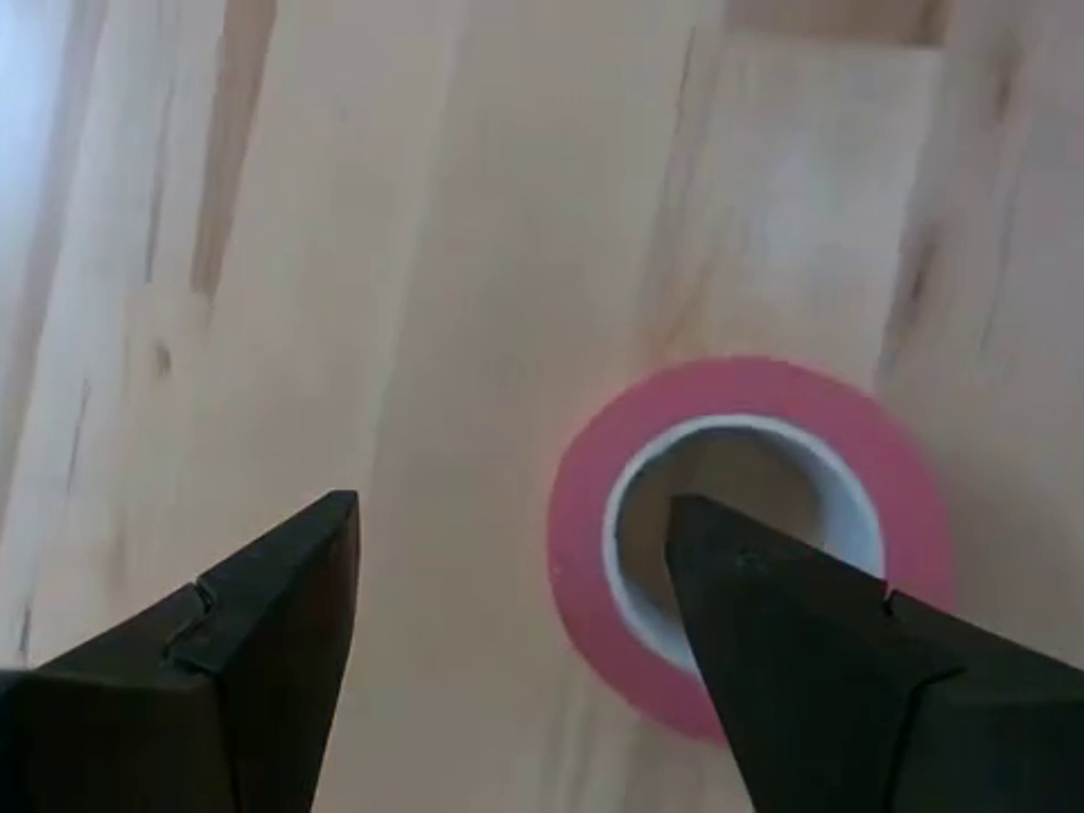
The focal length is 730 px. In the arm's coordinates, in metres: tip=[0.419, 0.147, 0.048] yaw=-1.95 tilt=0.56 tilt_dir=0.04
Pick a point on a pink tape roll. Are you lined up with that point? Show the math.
Pink tape roll: pixel (588, 525)
Spot straight below the gripper: (533, 538)
Error right in the picture ~ 0.010 m
Error up in the picture ~ 0.002 m
Picture right, in the arm's axes = (cos(yaw), sin(yaw)) = (cos(-1.95), sin(-1.95)) = (-0.370, -0.929)
Picture up, in the arm's axes = (-sin(yaw), cos(yaw)) = (0.929, -0.370)
Move = error right * picture right + error up * picture up = 0.010 * (-0.370, -0.929) + 0.002 * (0.929, -0.370) = (-0.002, -0.010) m
New position = tip + move = (0.419, 0.147) + (-0.002, -0.010) = (0.417, 0.137) m
Length of the move = sqrt((-0.002)**2 + (-0.010)**2) = 0.010 m
Lined up (within 0.02 m)? 0.010 < 0.02, so yes
